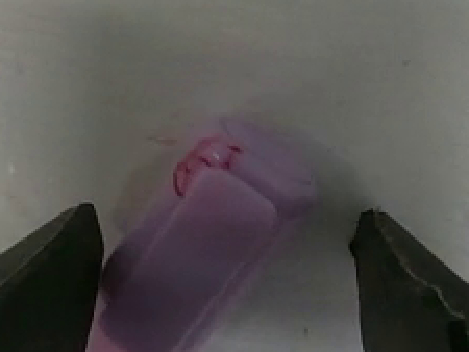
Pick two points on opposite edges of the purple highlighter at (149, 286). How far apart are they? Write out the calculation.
Actual size ≈ 2.2 cm
Opposite edges: (111, 256), (207, 333)
Apparent size = √((207 - 111)² + (333 - 256)²) = 123 px
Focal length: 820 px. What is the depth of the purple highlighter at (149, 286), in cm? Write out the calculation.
Distance from the camera = focal length × actual size / apparent size = 820 × 2.2 / 123 = 14.7 cm
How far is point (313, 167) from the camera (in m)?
0.144
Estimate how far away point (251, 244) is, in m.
0.136
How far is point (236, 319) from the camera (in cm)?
15.7
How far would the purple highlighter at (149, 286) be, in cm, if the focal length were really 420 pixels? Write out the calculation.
Distance from the camera = focal length × actual size / apparent size = 420 × 2.2 / 123 = 7.5 cm
